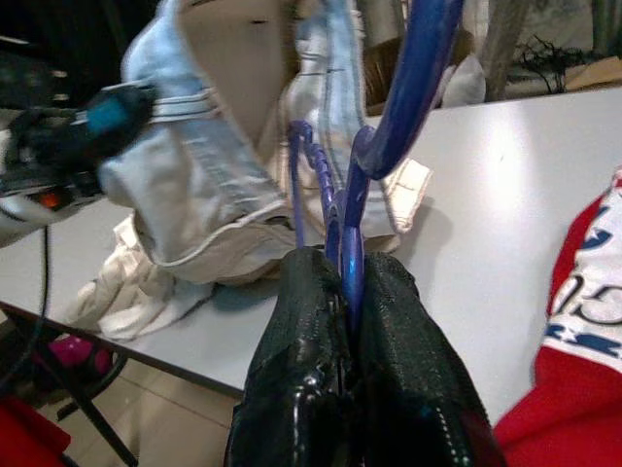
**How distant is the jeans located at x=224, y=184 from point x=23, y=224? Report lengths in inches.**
I'd say 6 in.

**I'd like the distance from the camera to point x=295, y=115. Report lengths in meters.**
Roughly 0.27 m from the viewpoint.

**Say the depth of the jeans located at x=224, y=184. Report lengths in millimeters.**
Roughly 257 mm.

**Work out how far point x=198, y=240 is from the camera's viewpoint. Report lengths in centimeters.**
28 cm or so.

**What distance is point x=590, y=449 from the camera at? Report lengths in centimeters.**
Its depth is about 18 cm.

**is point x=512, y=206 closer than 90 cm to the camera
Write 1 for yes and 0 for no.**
1

